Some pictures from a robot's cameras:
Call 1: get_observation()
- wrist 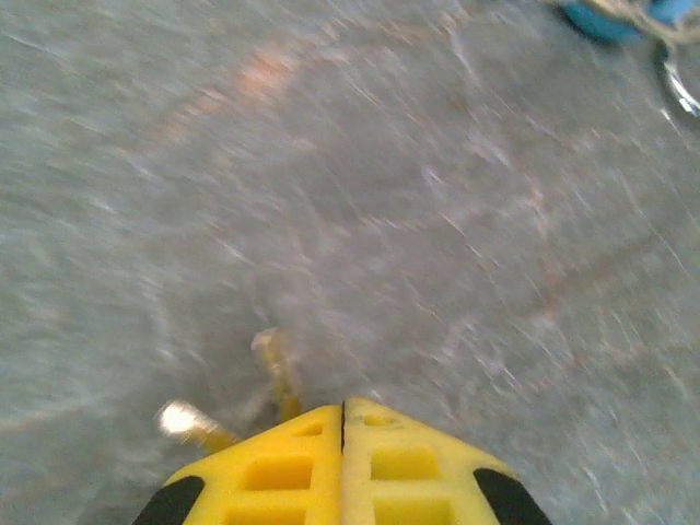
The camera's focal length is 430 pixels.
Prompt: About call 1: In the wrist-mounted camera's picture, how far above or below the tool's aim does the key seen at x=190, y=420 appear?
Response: Up 0.2 cm

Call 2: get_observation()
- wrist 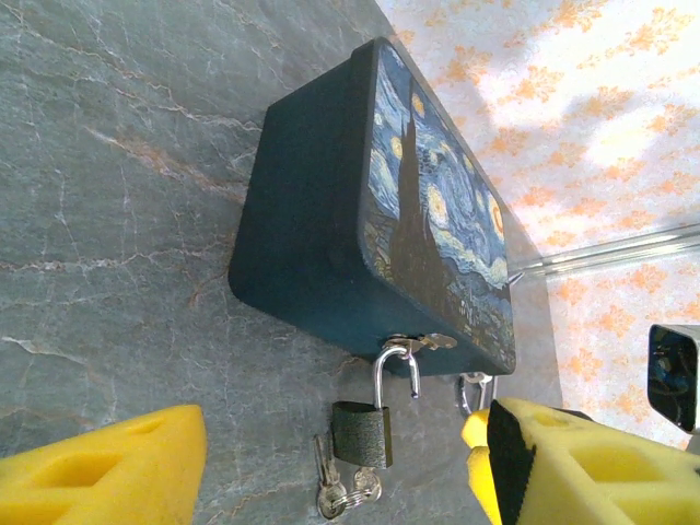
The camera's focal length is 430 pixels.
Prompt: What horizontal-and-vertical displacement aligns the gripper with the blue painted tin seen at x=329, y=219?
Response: Left 0.8 cm, then up 1.6 cm

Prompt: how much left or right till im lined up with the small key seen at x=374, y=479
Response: Right 1.3 cm

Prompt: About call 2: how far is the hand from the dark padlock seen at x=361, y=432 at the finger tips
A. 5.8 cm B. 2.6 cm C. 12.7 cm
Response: C. 12.7 cm

